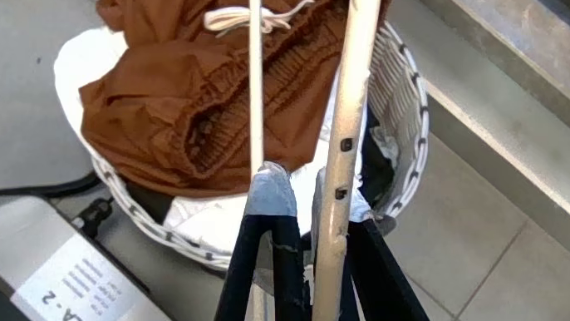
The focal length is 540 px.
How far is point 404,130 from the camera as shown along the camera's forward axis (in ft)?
2.064

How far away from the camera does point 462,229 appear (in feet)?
3.035

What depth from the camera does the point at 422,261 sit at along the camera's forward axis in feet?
2.944

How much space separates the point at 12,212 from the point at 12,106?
1.187 feet

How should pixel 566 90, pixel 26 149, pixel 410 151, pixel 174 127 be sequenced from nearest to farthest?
pixel 174 127 < pixel 410 151 < pixel 566 90 < pixel 26 149

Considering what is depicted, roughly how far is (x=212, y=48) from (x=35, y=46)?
22.33 inches

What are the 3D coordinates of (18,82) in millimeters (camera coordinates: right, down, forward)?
(-440, -128, 880)

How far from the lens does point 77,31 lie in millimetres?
929

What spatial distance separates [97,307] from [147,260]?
25.9 centimetres

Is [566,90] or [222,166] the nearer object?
[222,166]

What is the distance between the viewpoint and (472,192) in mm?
949

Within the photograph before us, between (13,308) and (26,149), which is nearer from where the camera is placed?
(13,308)

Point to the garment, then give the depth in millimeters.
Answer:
(189, 77), 479 millimeters

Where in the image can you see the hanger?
(351, 68)

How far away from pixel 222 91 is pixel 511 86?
0.507 metres

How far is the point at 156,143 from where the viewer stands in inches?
19.08

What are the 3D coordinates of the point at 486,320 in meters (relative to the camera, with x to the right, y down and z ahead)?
(0.330, 0.262, 0.881)

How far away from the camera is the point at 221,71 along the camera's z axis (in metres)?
0.466

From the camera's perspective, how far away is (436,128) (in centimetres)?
95.7

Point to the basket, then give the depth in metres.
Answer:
[410,109], 0.616 metres
